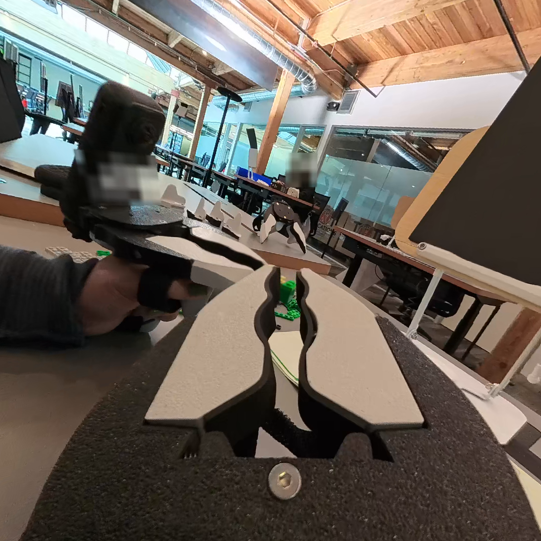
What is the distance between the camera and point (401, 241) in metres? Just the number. 0.453
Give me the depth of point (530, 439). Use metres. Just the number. 0.304
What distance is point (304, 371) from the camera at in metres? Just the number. 0.072
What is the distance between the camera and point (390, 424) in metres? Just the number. 0.058
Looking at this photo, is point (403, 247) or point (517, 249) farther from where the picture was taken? point (403, 247)
